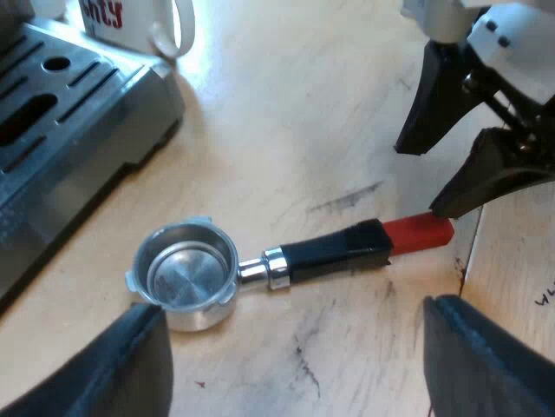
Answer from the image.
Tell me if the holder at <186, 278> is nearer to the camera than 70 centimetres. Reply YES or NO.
YES
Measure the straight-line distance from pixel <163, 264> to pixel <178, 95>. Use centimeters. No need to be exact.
15 centimetres
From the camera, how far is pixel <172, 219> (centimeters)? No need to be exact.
37 centimetres
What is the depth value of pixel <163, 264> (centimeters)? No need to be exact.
32 centimetres
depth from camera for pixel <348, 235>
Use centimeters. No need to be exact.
34 centimetres
